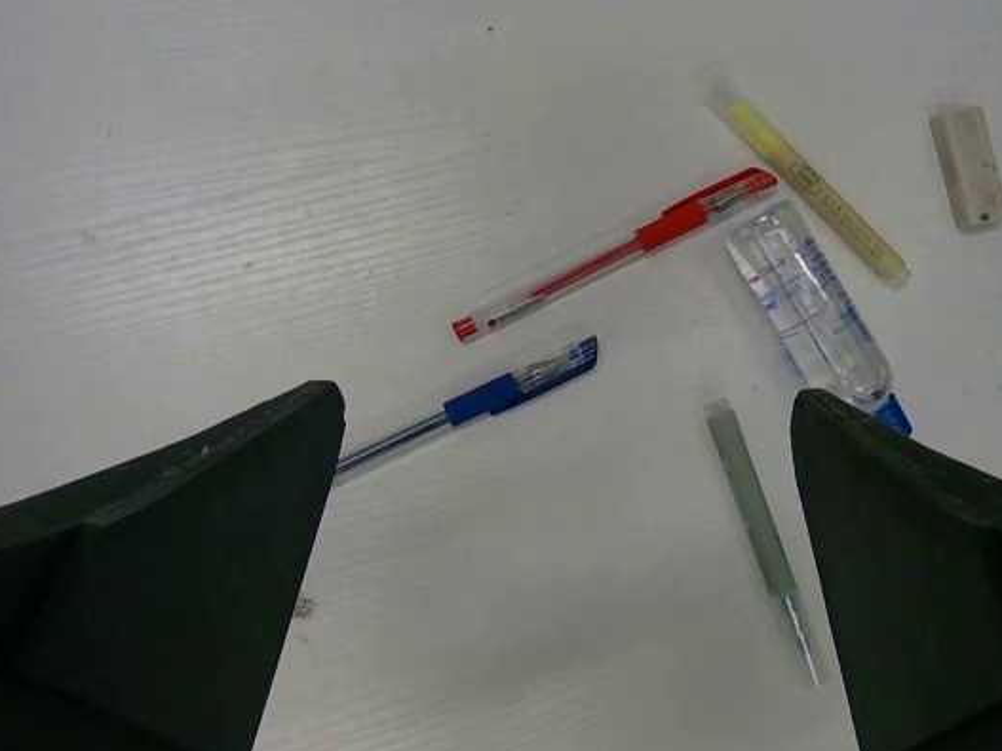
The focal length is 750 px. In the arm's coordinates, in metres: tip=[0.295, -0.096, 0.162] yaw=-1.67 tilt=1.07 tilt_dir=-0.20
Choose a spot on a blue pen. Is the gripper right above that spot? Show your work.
Blue pen: at (493, 400)
Going straight down, the gripper lands at: (508, 422)
Gap right in the picture ≈ -0.006 m
Gap up in the picture ≈ 0.008 m
Picture right, in the arm's axes = (cos(yaw), sin(yaw)) = (cos(-1.67), sin(-1.67)) = (-0.099, -0.995)
Picture up, in the arm's axes = (-sin(yaw), cos(yaw)) = (0.995, -0.099)
Move = gap right · picture right + gap up · picture up = -0.006 · (-0.099, -0.995) + 0.008 · (0.995, -0.099) = (0.009, 0.005) m
Goal = tip + move = (0.295, -0.096) + (0.009, 0.005) = (0.304, -0.091) m
Length of the move = √(0.009² + 0.005²) = 0.010 m
Lined up (within 0.02 m)? 0.010 < 0.02, so yes
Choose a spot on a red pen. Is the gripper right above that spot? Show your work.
Red pen: at (615, 251)
Going straight down, the gripper lands at: (508, 422)
Gap right in the picture ≈ 0.041 m
Gap up in the picture ≈ 0.068 m
Picture right, in the arm's axes = (cos(yaw), sin(yaw)) = (cos(-1.67), sin(-1.67)) = (-0.099, -0.995)
Picture up, in the arm's axes = (-sin(yaw), cos(yaw)) = (0.995, -0.099)
Move = gap right · picture right + gap up · picture up = 0.041 · (-0.099, -0.995) + 0.068 · (0.995, -0.099) = (0.064, -0.048) m
Goal = tip + move = (0.295, -0.096) + (0.064, -0.048) = (0.359, -0.144) m
Length of the move = √(0.064² + (-0.048)²) = 0.080 m
Lined up (within 0.02 m)? 0.080 ≥ 0.02, so no
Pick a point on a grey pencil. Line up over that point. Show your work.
Grey pencil: at (759, 523)
Going straight down, the gripper lands at: (508, 422)
Gap right in the picture ≈ 0.101 m
Gap up in the picture ≈ -0.039 m
Picture right, in the arm's axes = (cos(yaw), sin(yaw)) = (cos(-1.67), sin(-1.67)) = (-0.099, -0.995)
Picture up, in the arm's axes = (-sin(yaw), cos(yaw)) = (0.995, -0.099)
Move = gap right · picture right + gap up · picture up = 0.101 · (-0.099, -0.995) + (-0.039) · (0.995, -0.099) = (-0.049, -0.097) m
Goal = tip + move = (0.295, -0.096) + (-0.049, -0.097) = (0.246, -0.193) m
Length of the move = √((-0.049)² + (-0.097)²) = 0.109 m
Already lined up (within 0.02 m)? 0.109 ≥ 0.02, so no
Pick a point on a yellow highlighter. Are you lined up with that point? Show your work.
Yellow highlighter: at (810, 189)
Going straight down, the gripper lands at: (508, 422)
Gap right in the picture ≈ 0.127 m
Gap up in the picture ≈ 0.100 m
Picture right, in the arm's axes = (cos(yaw), sin(yaw)) = (cos(-1.67), sin(-1.67)) = (-0.099, -0.995)
Picture up, in the arm's axes = (-sin(yaw), cos(yaw)) = (0.995, -0.099)
Move = gap right · picture right + gap up · picture up = 0.127 · (-0.099, -0.995) + 0.100 · (0.995, -0.099) = (0.087, -0.136) m
Goal = tip + move = (0.295, -0.096) + (0.087, -0.136) = (0.382, -0.232) m
Length of the move = √(0.087² + (-0.136)²) = 0.161 m
Lined up (within 0.02 m)? 0.161 ≥ 0.02, so no
